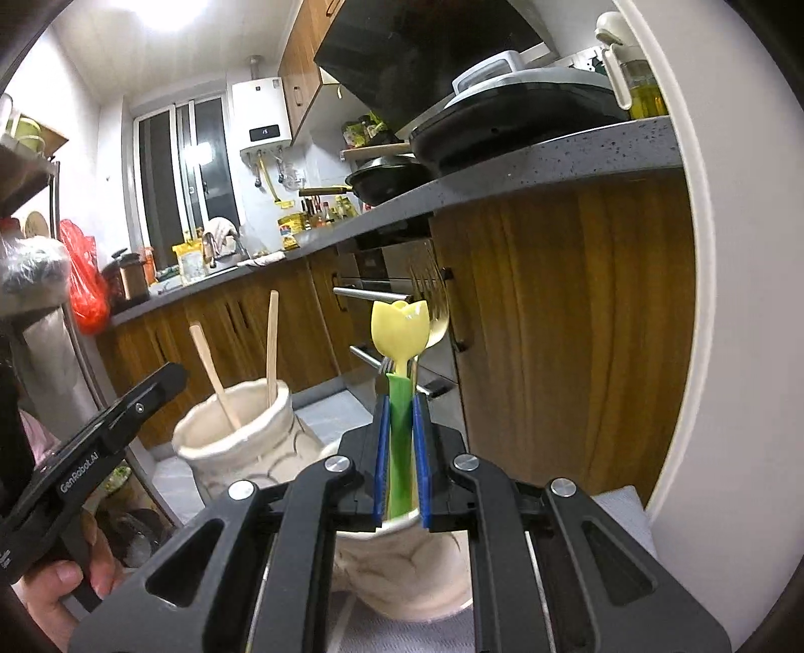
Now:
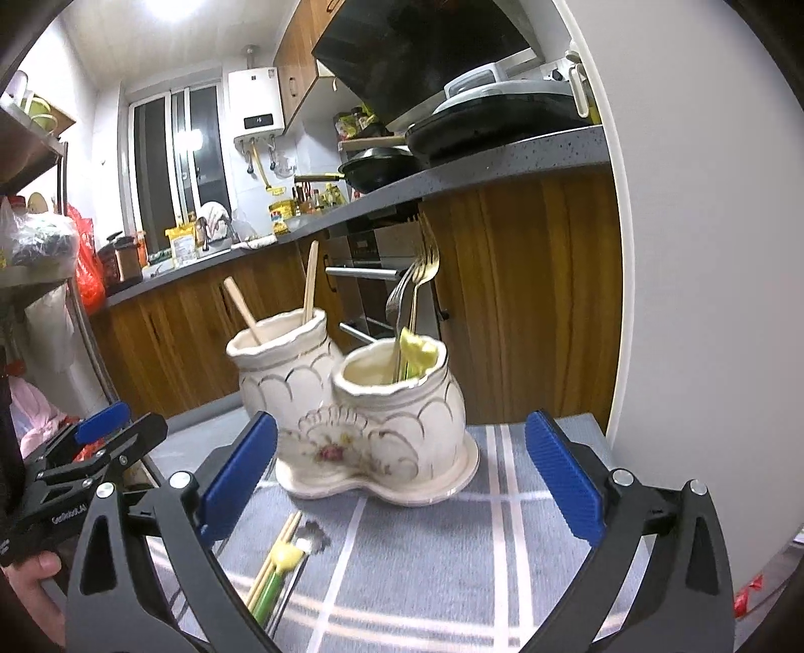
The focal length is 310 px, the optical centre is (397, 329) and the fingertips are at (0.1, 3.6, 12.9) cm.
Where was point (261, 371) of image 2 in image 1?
[209, 475]
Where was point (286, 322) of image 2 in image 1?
[251, 394]
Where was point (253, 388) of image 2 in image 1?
[203, 490]
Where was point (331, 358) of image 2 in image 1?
[298, 458]
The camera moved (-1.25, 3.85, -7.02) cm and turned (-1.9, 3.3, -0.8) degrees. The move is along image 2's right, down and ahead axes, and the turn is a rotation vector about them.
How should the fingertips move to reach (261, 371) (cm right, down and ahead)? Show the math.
Match in image 1: (209, 475)
Lens distortion: too large to triangulate
Estimated depth ~ 19.4 cm
Right of the camera ~ -9.3 cm
Down from the camera ~ 2.9 cm
From the fingertips = (right, down, depth) - fingertips = (-9.3, 2.9, 19.4) - (0.1, 3.6, 12.9) = (-9.4, -0.7, 6.5) cm
Would the fingertips close on that exact spot? no
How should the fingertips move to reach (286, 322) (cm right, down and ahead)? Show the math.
Match in image 1: (251, 394)
Lens distortion: small
With the camera's turn undone = (251, 394) rotated by (1.9, -3.3, 0.8) degrees = (229, 383)
Disparity in y = 383 - 322 = 61 px
Pixels from centre = 383 - 329 = 54 px
Depth = (focal length * move down - pixels from centre * move ahead) / disparity = (310 * 3.85 - 54 * (-7.02)) / 61 = (1193.5 - (-379.08)) / 61 = 1572.58 / 61 = 25.8 cm
Right of the camera ~ -9.6 cm
Down from the camera ~ -0.6 cm
From the fingertips = (right, down, depth) - fingertips = (-9.6, -0.6, 25.8) - (0.1, 3.6, 12.9) = (-9.7, -4.2, 12.9) cm
Would the fingertips close on that exact spot? no
